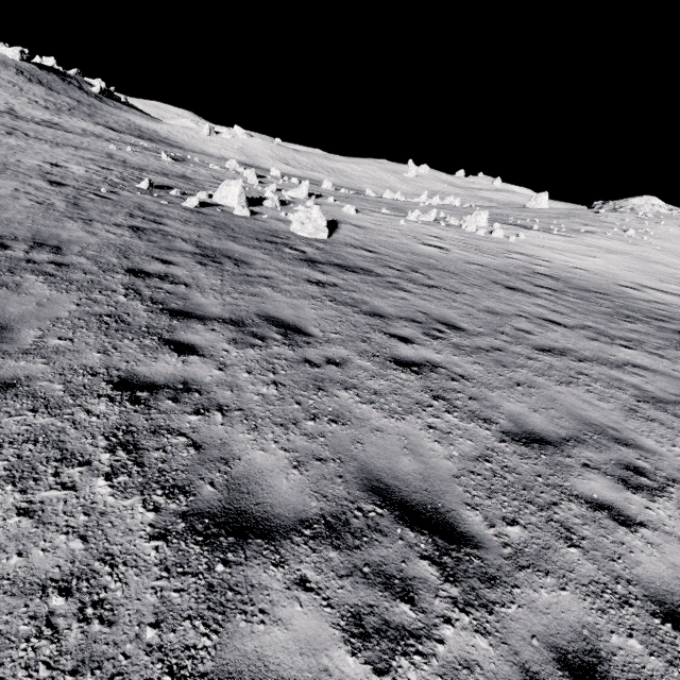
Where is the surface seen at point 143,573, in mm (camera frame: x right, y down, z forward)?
(-1361, 1620, 2361)

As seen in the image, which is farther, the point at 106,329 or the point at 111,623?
the point at 106,329

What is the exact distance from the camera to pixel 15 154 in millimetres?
17000

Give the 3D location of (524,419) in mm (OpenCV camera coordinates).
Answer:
(2838, 1219, 5234)

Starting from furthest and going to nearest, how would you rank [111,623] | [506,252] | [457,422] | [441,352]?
[506,252], [441,352], [457,422], [111,623]

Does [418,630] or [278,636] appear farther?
[418,630]

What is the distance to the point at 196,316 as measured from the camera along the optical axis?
234 inches

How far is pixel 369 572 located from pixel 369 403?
2.28m

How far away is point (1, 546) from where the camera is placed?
2.31 meters

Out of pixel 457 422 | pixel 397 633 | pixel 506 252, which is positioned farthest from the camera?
pixel 506 252

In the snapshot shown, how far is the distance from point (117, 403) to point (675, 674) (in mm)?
5384

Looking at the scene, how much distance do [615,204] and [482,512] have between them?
2450 inches

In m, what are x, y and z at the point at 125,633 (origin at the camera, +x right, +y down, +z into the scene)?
(-1.30, 1.78, 2.06)

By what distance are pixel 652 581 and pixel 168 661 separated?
13.6ft

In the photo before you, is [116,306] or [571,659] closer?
[571,659]

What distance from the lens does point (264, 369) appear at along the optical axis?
494cm

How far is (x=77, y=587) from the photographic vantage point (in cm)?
221

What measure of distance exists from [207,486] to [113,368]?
222 cm

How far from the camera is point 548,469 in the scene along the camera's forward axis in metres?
4.32

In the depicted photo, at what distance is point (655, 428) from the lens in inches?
229

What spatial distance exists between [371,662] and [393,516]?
1.13 metres

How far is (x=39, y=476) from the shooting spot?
2.80 metres

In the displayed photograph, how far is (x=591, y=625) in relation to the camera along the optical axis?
107 inches
